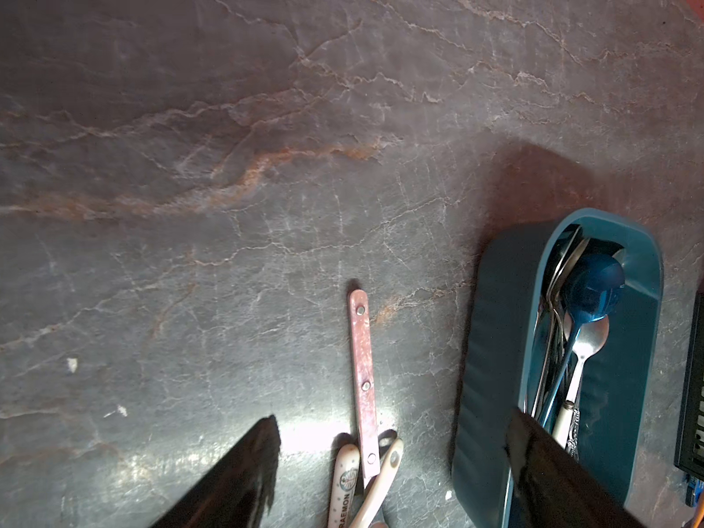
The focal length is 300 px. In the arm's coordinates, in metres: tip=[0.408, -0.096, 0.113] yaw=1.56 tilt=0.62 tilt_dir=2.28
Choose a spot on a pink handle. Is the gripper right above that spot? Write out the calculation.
Pink handle: pixel (363, 365)
Going straight down, the gripper lands at: (318, 338)
Gap right in the picture ≈ 0.025 m
Gap up in the picture ≈ -0.018 m
Picture right, in the arm's axes = (cos(yaw), sin(yaw)) = (cos(1.56), sin(1.56)) = (0.011, 1.000)
Picture up, in the arm's axes = (-sin(yaw), cos(yaw)) = (-1.000, 0.011)
Move = gap right × picture right + gap up × picture up = 0.025 × (0.011, 1.000) + (-0.018) × (-1.000, 0.011) = (0.018, 0.025) m
New position = tip + move = (0.408, -0.096) + (0.018, 0.025) = (0.426, -0.071) m
Distance to move = √(0.018² + 0.025²) = 0.031 m
Lined up (within 0.02 m)? 0.031 ≥ 0.02, so no
